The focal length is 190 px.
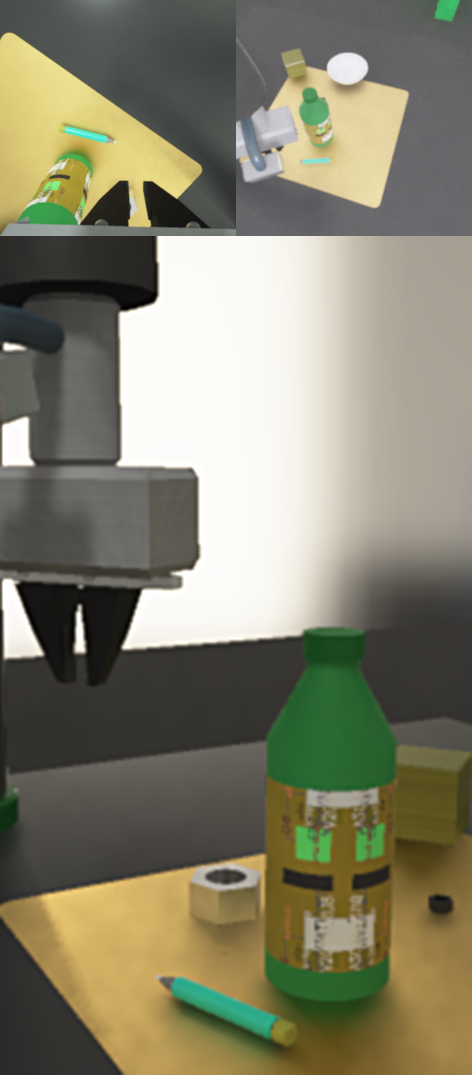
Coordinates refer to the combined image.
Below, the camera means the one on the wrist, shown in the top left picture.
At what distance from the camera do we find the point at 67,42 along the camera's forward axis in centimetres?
25.0

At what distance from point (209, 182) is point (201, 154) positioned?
5.1cm

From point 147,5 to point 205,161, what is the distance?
0.236m

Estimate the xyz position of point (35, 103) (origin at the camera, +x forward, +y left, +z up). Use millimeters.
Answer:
(274, 121, 21)

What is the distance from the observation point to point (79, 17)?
0.790 ft

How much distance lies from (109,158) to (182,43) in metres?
0.194

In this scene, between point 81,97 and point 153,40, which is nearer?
point 153,40

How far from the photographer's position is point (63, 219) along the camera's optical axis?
18.4cm

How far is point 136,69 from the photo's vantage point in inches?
10.20

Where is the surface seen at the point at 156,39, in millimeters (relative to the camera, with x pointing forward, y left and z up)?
(248, -51, 104)

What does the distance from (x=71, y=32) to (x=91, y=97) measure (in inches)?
3.54

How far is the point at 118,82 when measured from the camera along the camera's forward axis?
26.4cm

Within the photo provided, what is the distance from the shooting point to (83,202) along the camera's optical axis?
232 millimetres

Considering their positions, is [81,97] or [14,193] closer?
[81,97]

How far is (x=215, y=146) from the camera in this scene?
0.952 ft

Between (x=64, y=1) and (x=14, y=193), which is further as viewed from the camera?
(x=14, y=193)

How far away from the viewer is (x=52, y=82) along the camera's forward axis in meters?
0.264
